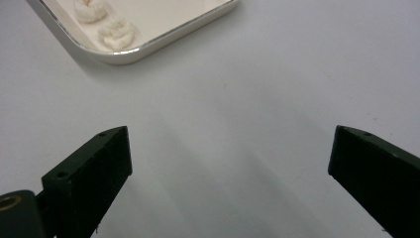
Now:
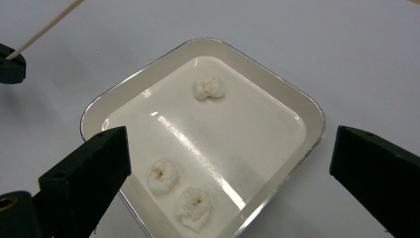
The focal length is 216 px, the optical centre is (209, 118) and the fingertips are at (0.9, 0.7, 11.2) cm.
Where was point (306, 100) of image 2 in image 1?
out of view
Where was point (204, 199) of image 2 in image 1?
[127, 26]
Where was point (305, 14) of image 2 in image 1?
out of view
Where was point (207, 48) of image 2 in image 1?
out of view
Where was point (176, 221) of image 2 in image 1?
[99, 42]
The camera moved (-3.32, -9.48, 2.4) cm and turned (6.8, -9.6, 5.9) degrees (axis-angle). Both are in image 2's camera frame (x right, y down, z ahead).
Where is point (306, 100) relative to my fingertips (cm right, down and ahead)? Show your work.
In image 1: out of view, so can't triangulate
Estimated depth ≈ 17.0 cm
Right of the camera = (x - centre x) × depth / focal length = (306 - 209) × 17.0 / 216 = 7.6 cm
Down from the camera = (y - centre y) × depth / focal length = (100 - 118) × 17.0 / 216 = -1.4 cm
Offset = (right, down, depth) - fingertips = (7.6, -1.4, 17.0) - (0.9, 0.7, 11.2) = (6.7, -2.1, 5.8) cm
Is that point where the fingertips would close? no
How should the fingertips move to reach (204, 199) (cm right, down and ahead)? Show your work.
In image 1: (127, 26)
Lens distortion: small
With the camera's turn undone = (127, 26) rotated by (-6.8, 9.6, -5.9) degrees = (162, 65)
Disparity in y = 65 - 199 = -134 px
Pixels from centre = 65 - 118 = -53 px
Depth = (focal length × move down - pixels from centre × move ahead) / disparity = (216 × (-9.48) - (-53) × 2.4) / (-134) = (-2047.68 - (-127.2)) / (-134) = -1920.48 / (-134) = 14.3 cm
Right of the camera = (x - centre x) × depth / focal length = (204 - 209) × 14.3 / 216 = -0.3 cm
Down from the camera = (y - centre y) × depth / focal length = (199 - 118) × 14.3 / 216 = 5.4 cm
Offset = (right, down, depth) - fingertips = (-0.3, 5.4, 14.3) - (0.9, 0.7, 11.2) = (-1.2, 4.7, 3.1) cm
Is that point where the fingertips would close? no
